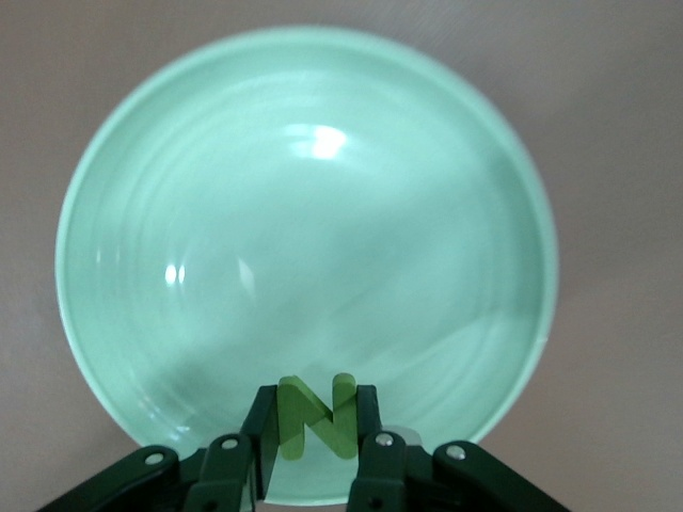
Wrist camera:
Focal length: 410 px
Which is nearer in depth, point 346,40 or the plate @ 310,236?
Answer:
Point 346,40
